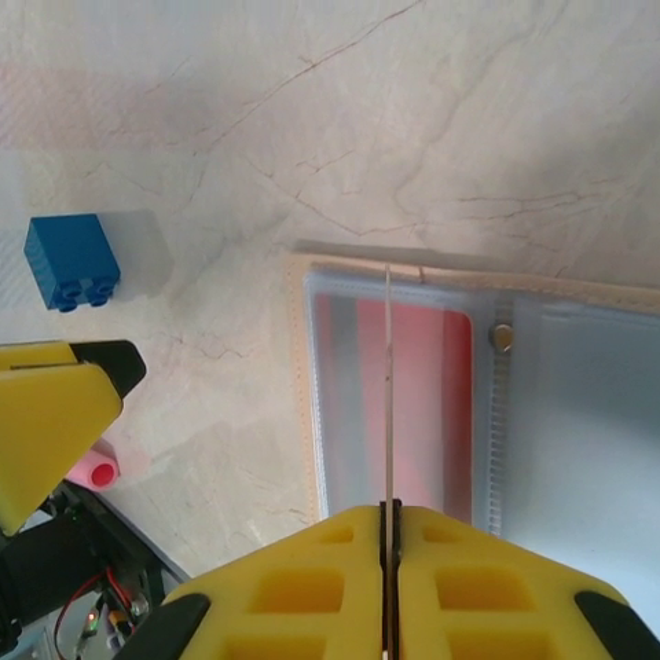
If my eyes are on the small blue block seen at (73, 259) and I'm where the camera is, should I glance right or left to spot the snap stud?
right

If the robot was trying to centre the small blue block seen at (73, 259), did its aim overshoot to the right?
yes

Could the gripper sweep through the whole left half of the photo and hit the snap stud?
no

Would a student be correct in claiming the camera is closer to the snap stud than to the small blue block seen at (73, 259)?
yes

